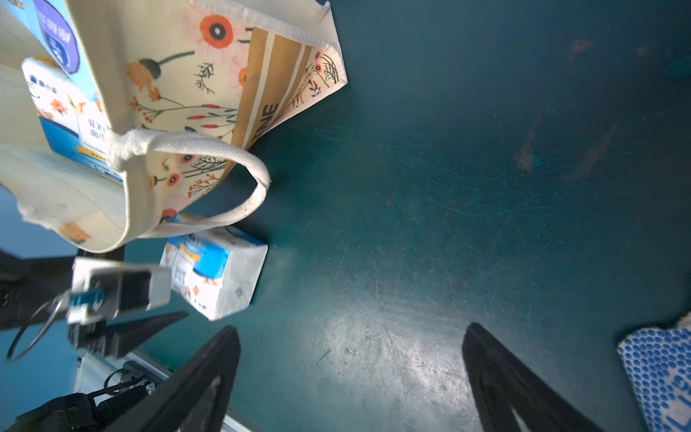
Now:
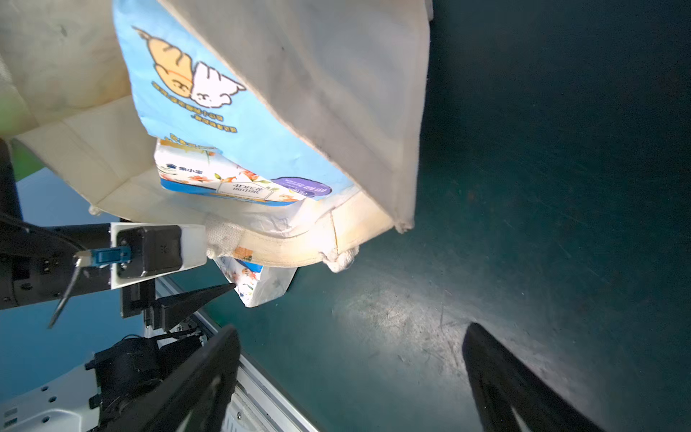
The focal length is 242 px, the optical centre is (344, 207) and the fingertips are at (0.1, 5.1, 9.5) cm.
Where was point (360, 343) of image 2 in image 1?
[313, 347]
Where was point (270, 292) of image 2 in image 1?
[233, 301]
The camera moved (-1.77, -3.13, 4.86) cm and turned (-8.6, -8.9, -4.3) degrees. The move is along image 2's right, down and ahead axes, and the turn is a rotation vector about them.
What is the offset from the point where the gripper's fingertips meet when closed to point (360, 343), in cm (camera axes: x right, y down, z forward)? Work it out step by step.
In image 1: (313, 347)
Lens distortion: small
Corrected for the turn = (313, 347) rotated by (8.6, 8.9, 4.3) degrees = (343, 300)
Parallax in y = 300 − 343 = -43 px
Pixels from centre = 300 − 207 = 93 px
Depth = (focal length × move down − pixels from centre × move ahead) / parallax = (242 × (-3.13) − 93 × 4.86) / (-43) = (-757.46 − 451.98) / (-43) = -1209.44 / (-43) = 28.1 cm
Right of the camera ≈ 1.9 cm
Down from the camera ≈ 14.8 cm
Offset = (right, down, depth) − fingertips = (1.9, 14.8, 28.1) − (0.1, 5.1, 9.5) = (1.8, 9.7, 18.6) cm
Would closing now pinch that exact spot? no
